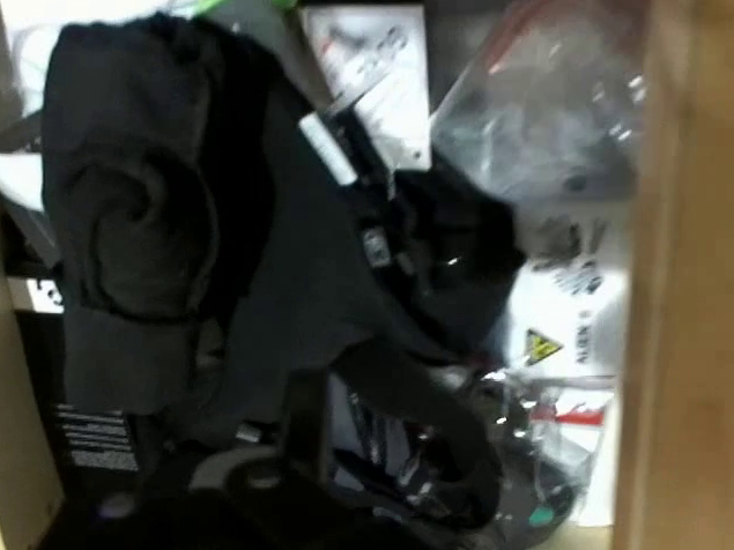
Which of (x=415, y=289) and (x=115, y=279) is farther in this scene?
(x=415, y=289)

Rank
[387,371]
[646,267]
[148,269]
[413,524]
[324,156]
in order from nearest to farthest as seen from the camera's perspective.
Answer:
[646,267] < [148,269] < [324,156] < [387,371] < [413,524]

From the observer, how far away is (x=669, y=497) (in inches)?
8.16

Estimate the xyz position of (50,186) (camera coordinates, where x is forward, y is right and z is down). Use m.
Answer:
(0.293, -0.107, -0.030)

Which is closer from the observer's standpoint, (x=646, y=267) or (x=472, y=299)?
(x=646, y=267)

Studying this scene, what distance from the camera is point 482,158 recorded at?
27.2 centimetres

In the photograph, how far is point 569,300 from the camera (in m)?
0.367

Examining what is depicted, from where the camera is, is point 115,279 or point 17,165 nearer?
point 115,279

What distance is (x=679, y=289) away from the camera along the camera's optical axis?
184mm

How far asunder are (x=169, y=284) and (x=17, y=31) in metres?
0.148

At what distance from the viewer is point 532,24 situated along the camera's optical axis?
27.0 cm

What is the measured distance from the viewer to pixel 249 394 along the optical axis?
0.377 meters

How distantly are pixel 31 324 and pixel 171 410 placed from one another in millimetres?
79

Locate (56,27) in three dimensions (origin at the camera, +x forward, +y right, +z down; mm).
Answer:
(362, -129, -102)

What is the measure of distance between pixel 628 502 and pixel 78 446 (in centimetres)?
32.0

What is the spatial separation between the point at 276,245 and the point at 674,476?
179 mm

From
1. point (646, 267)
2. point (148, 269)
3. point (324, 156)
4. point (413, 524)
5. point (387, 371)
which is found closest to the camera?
point (646, 267)

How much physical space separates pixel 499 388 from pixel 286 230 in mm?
126

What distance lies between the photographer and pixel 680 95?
16.7cm

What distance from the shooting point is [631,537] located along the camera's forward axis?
0.217m

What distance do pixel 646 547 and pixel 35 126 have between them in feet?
0.948

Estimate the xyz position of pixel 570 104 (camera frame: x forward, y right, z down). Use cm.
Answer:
(27.4, 6.5, -5.4)

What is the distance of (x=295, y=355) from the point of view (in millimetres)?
353
